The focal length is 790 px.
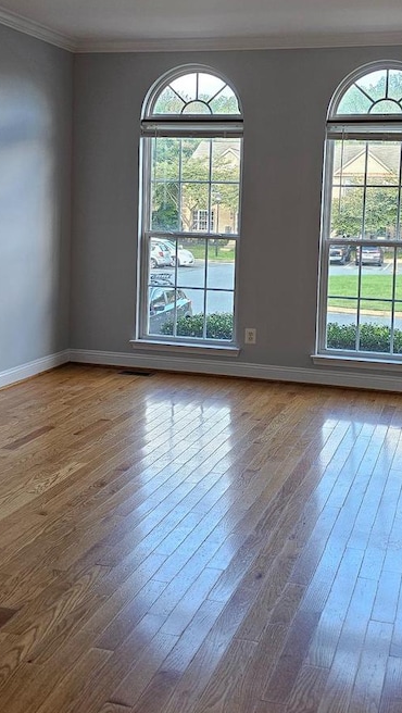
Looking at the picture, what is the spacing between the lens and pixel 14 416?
5.13m

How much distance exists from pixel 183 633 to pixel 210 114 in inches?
179

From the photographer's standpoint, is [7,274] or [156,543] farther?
[7,274]

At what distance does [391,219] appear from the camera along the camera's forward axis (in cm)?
590

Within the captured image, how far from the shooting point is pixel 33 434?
15.6ft

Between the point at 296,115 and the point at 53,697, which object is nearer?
the point at 53,697

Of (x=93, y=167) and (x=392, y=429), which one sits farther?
(x=93, y=167)

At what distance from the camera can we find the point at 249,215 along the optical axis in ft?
20.2

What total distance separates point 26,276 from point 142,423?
1.76 metres

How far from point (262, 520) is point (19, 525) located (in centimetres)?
104

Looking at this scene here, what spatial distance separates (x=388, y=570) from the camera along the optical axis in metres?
3.08

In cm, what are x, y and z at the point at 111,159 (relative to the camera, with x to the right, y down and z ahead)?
(-75, -164, 646)

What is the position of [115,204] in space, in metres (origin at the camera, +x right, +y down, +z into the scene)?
(-0.71, -1.27, 6.51)

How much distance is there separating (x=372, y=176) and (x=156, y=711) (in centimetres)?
456

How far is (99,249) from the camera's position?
6.63 m

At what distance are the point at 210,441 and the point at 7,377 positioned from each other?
2.00m

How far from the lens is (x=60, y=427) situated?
4.91 metres

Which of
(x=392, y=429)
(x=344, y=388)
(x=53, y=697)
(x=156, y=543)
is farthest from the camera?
(x=344, y=388)

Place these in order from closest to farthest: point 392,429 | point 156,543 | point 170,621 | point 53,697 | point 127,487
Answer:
point 53,697
point 170,621
point 156,543
point 127,487
point 392,429

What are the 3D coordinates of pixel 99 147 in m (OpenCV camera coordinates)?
(-0.85, -1.74, 6.47)

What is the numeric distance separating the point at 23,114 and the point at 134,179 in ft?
3.51

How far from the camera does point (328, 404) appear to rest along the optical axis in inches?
222

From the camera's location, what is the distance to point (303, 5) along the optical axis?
485 cm
